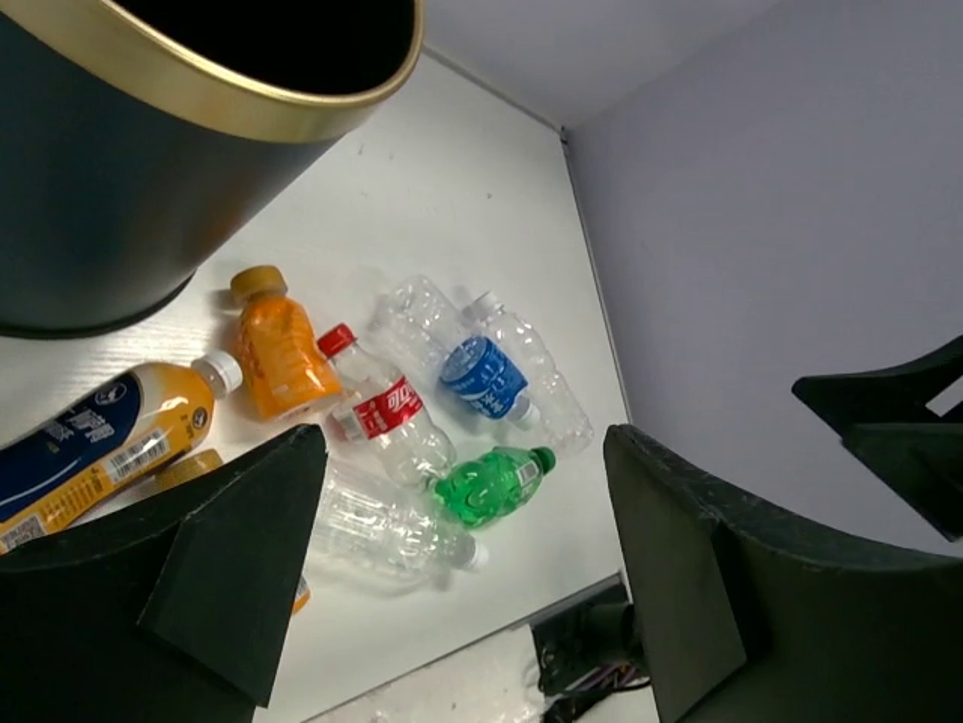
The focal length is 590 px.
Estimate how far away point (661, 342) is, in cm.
93.6
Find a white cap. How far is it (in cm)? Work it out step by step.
Pixel: (218, 368)
Edges: (206, 355), (235, 389)
Size in the image = √((235 − 206)² + (389 − 355)²) = 45 px
True size ≈ 2.9 cm
Distance = focal length × true size / size in the image = 590 × 2.9 / 45 = 38.0 cm
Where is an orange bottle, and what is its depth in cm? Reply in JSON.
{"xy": [289, 377], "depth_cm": 42.0}
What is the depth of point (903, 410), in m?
0.369
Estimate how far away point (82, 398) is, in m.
0.332
